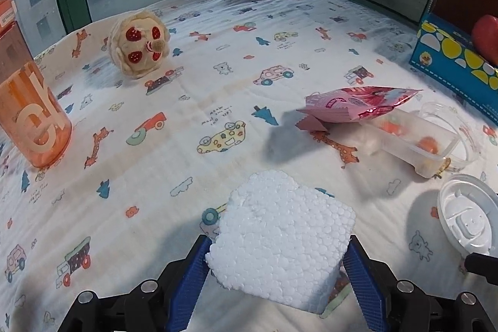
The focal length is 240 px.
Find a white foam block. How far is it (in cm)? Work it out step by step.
Position in the image: (281, 244)
Endpoints: (221, 217), (340, 262)
Size in pixels = sqrt((340 - 221)^2 + (262 - 217)^2) = 127 px
Real size: about 6.0 cm
Depth = focal length * real size / size in pixels = 240 * 6.0 / 127 = 11.3 cm
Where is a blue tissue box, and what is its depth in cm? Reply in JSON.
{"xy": [445, 54], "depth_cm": 26.6}
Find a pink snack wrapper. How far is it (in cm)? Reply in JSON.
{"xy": [362, 99], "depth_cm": 21.1}
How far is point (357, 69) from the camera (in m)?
0.290
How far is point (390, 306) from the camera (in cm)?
6.6
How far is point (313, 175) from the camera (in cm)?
19.4
